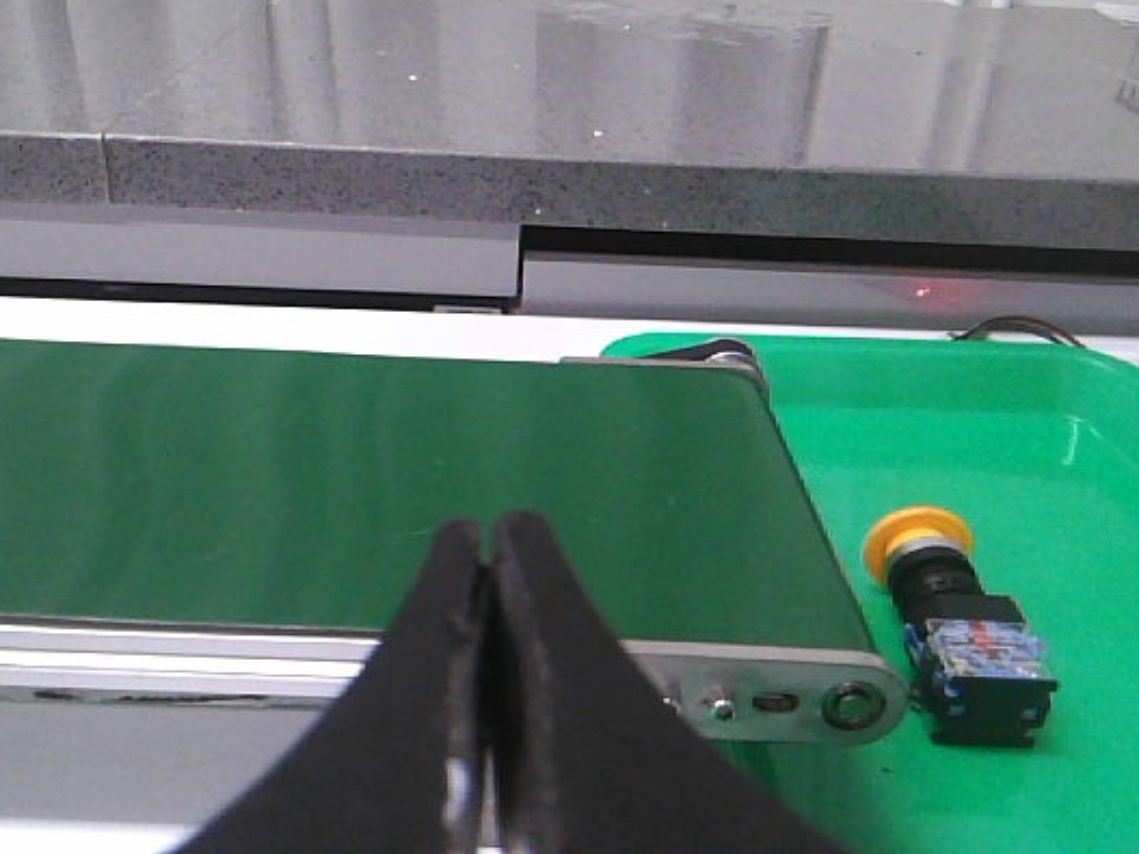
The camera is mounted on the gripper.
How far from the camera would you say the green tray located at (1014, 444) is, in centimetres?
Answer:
49.9 cm
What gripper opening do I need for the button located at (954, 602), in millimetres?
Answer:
38 mm
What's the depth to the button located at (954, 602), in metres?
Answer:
0.346 m
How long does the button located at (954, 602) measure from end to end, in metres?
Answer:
0.084 m
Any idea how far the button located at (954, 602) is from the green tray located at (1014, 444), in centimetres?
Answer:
18.2 cm
